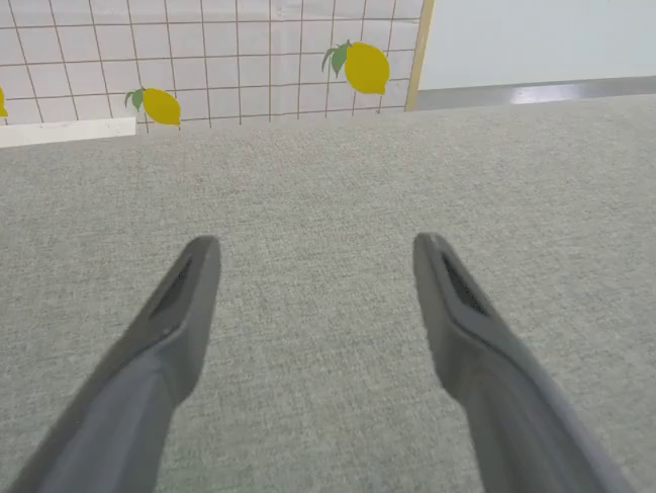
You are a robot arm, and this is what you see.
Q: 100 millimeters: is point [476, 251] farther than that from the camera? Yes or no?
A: yes
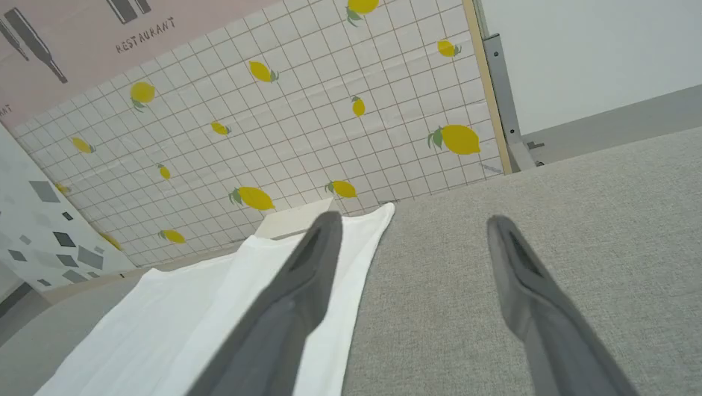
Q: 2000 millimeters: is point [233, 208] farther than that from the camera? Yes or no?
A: no
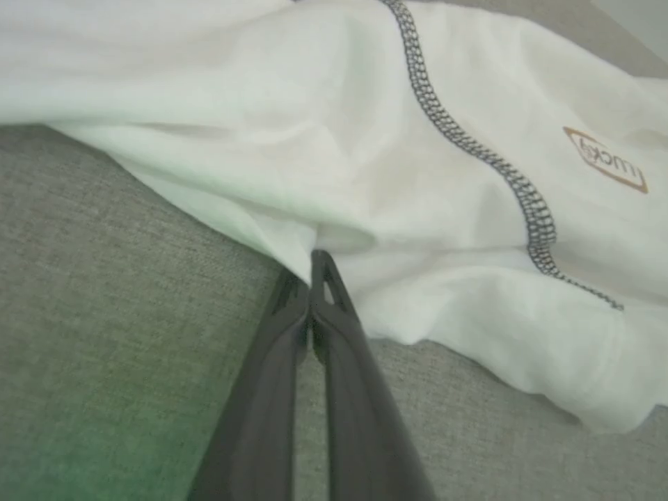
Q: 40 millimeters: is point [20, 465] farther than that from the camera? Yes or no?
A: yes
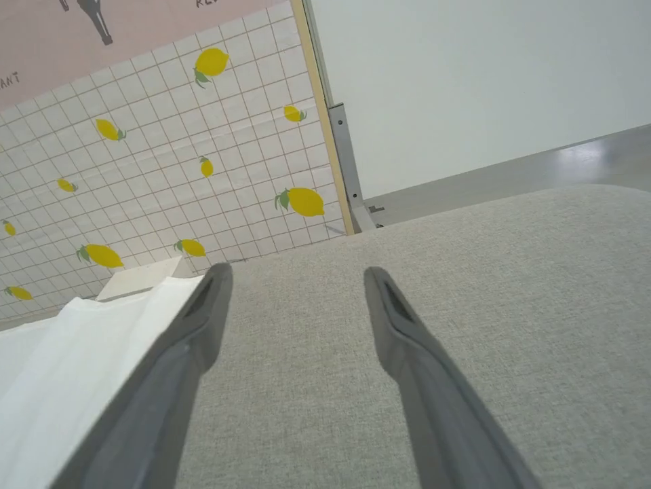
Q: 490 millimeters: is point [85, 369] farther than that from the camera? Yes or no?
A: no
